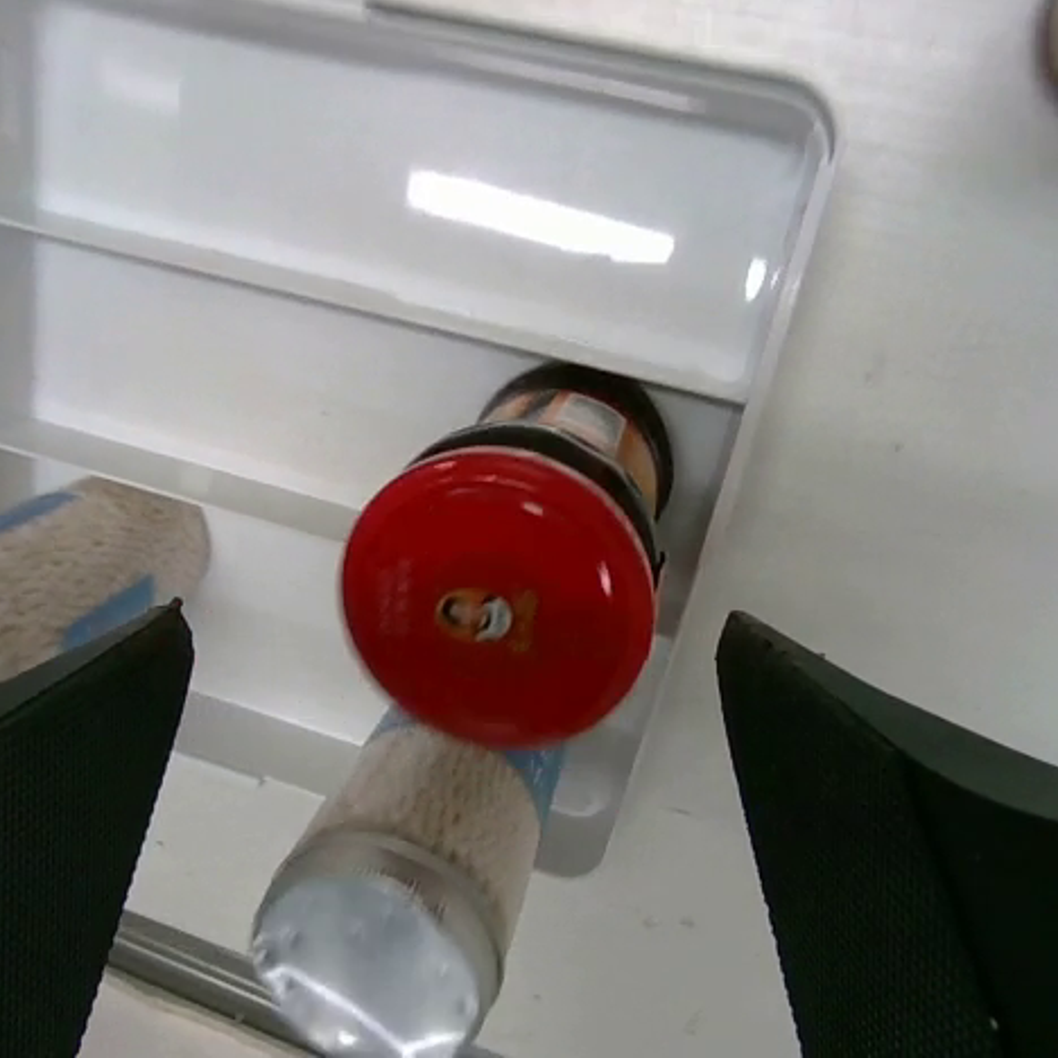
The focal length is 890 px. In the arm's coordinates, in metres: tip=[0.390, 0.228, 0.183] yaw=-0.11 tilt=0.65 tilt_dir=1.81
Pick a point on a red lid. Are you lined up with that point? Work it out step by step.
Red lid: at (496, 570)
Where the gripper would land if lowered straight down: (495, 571)
Offset right in the picture ≈ 0.000 m
Offset up in the picture ≈ 0.000 m
Picture right, in the arm's axes = (cos(yaw), sin(yaw)) = (cos(-0.11), sin(-0.11)) = (0.994, -0.110)
Picture up, in the arm's axes = (-sin(yaw), cos(yaw)) = (0.110, 0.994)
Move = offset right * picture right + offset up * picture up = 0.000 * (0.994, -0.110) + 0.000 * (0.110, 0.994) = (0.000, 0.000) m
Target = tip + move = (0.390, 0.228) + (0.000, 0.000) = (0.390, 0.228) m
Distance to move = sqrt(0.000^2 + 0.000^2) = 0.000 m
Lined up (within 0.02 m)? 0.000 < 0.02, so yes
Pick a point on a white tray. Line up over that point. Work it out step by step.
White tray: at (285, 215)
Where the gripper would land if lowered straight down: (495, 571)
Offset right in the picture ≈ -0.108 m
Offset up in the picture ≈ 0.076 m
Picture right, in the arm's axes = (cos(yaw), sin(yaw)) = (cos(-0.11), sin(-0.11)) = (0.994, -0.110)
Picture up, in the arm's axes = (-sin(yaw), cos(yaw)) = (0.110, 0.994)
Move = offset right * picture right + offset up * picture up = -0.108 * (0.994, -0.110) + 0.076 * (0.110, 0.994) = (-0.099, 0.087) m
Target = tip + move = (0.390, 0.228) + (-0.099, 0.087) = (0.291, 0.315) m
Distance to move = sqrt((-0.099)^2 + 0.087^2) = 0.132 m
Lined up to begin with (within 0.02 m)? 0.132 >= 0.02, so no
